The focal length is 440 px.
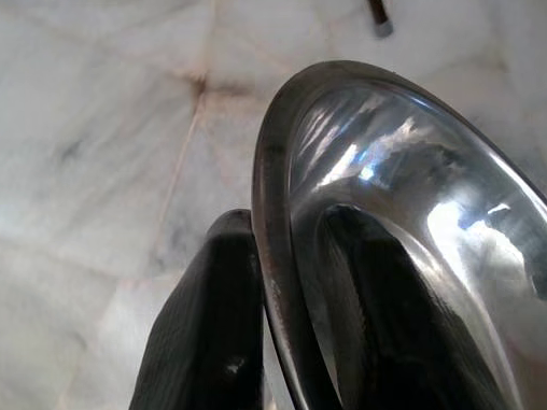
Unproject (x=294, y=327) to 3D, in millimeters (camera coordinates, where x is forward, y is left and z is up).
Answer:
(73, -3, -20)

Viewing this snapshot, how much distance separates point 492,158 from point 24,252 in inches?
26.21

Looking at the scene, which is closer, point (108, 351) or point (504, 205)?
point (504, 205)

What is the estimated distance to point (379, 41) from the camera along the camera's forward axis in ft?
2.481

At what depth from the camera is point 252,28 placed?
0.687m

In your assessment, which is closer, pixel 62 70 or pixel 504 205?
pixel 504 205

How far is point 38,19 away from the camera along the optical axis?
0.655m

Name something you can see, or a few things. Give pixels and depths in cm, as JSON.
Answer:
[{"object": "steel bowl", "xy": [418, 237], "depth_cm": 19.2}]

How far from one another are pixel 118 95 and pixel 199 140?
0.143 metres

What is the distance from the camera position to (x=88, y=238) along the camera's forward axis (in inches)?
25.99

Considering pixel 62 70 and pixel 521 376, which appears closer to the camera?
pixel 521 376

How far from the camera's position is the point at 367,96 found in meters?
0.151

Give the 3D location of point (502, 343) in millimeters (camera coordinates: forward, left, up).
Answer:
(188, -96, -59)

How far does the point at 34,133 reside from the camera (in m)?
0.652

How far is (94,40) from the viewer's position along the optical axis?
662mm

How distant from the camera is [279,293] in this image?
0.249 feet

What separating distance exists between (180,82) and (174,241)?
0.814 feet

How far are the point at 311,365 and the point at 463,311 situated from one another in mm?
143
